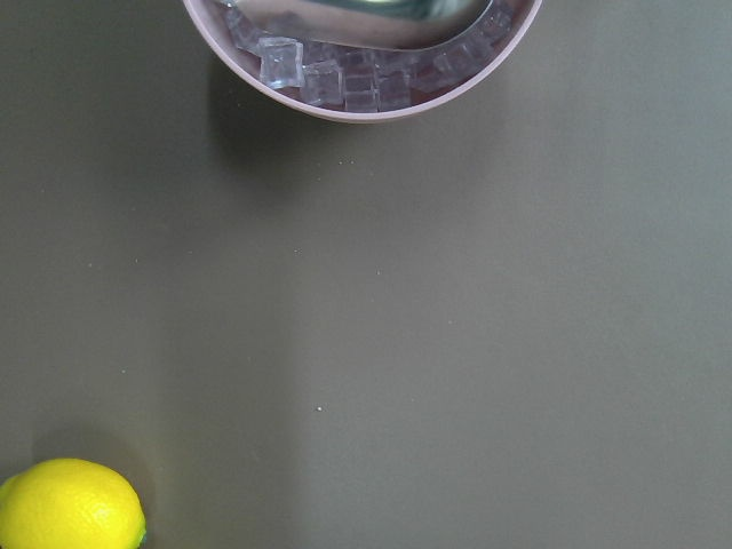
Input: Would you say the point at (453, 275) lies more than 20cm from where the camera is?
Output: yes
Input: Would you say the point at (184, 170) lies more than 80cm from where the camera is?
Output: no
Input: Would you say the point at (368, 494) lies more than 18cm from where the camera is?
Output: yes
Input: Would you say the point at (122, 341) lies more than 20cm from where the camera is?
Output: yes
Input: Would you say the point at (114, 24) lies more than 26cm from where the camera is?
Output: yes
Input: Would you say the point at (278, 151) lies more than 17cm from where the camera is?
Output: yes
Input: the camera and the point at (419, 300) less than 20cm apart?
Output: no
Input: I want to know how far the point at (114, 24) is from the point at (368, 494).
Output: 37.3cm
